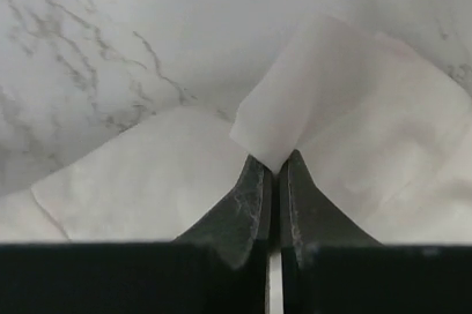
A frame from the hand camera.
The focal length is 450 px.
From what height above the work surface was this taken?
0.24 meters
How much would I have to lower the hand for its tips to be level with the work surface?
0.10 meters
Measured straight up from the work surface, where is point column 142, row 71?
0.00 meters
